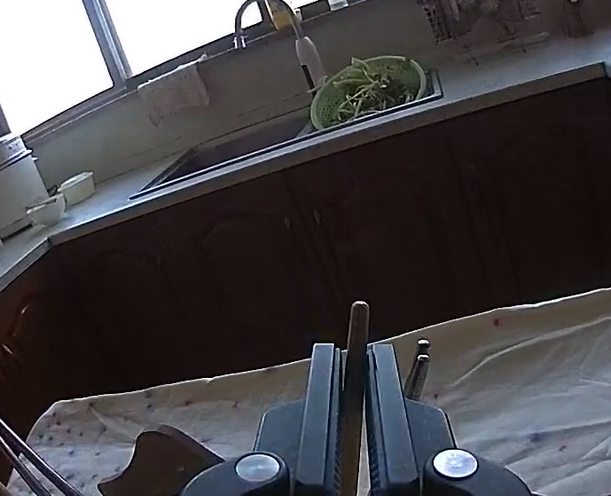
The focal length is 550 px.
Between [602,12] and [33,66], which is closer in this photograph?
[602,12]

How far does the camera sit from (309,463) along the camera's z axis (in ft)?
0.282

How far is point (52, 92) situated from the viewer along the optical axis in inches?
79.67

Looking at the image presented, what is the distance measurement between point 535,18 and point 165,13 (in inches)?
50.38

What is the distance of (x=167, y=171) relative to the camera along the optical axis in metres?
1.512

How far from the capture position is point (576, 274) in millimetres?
1161

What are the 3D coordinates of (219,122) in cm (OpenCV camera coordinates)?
(-28.2, -40.4, 172.5)

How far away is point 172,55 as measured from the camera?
6.169ft

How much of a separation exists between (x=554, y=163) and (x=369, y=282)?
1.644ft

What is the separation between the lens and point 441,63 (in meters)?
1.441

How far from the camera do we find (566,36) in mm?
1252

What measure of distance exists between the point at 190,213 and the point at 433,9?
0.809 meters

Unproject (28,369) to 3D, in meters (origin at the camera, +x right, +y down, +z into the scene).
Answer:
(-0.693, 0.308, 1.219)

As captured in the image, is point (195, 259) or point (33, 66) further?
point (33, 66)

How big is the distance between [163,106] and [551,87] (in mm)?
1231

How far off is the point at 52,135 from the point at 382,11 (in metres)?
1.297

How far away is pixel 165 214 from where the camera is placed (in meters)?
1.286

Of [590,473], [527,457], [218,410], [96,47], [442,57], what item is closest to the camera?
[590,473]

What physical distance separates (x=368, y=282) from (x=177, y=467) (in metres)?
1.096

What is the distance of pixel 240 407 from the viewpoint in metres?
0.478

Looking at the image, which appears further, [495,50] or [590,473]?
[495,50]

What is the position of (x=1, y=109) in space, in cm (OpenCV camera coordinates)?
(-135.3, -58.6, 208.8)

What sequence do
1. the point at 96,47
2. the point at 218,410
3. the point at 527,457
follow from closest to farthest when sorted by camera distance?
1. the point at 527,457
2. the point at 218,410
3. the point at 96,47
